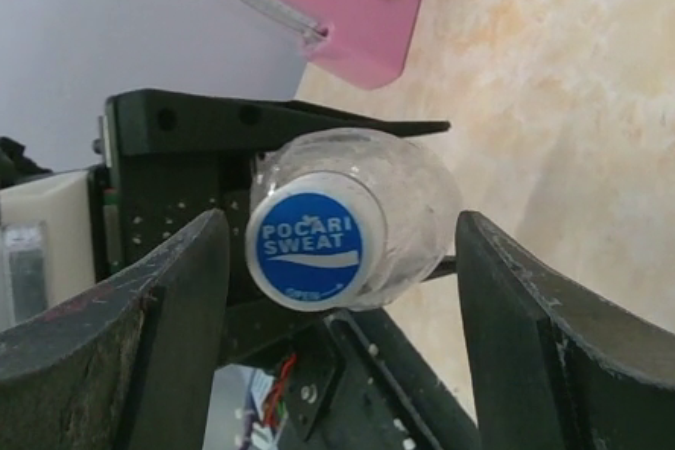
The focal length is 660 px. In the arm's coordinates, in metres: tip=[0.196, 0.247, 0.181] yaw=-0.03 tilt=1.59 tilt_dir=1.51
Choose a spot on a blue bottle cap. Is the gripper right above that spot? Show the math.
Blue bottle cap: pixel (318, 228)
Spot straight below the gripper: (343, 221)
Error right in the image ≈ -0.001 m
Error up in the image ≈ -0.003 m
Image right, in the arm's axes = (cos(yaw), sin(yaw)) = (cos(-0.03), sin(-0.03)) = (1.000, -0.030)
Image up, in the arm's axes = (-sin(yaw), cos(yaw)) = (0.030, 1.000)
Move = error right × image right + error up × image up = -0.001 × (1.000, -0.030) + (-0.003) × (0.030, 1.000) = (-0.001, -0.003) m
New position = tip + move = (0.196, 0.247) + (-0.001, -0.003) = (0.195, 0.244) m
Length of the move = √((-0.001)² + (-0.003)²) = 0.003 m
Lined up (within 0.02 m)? 0.003 < 0.02, so yes
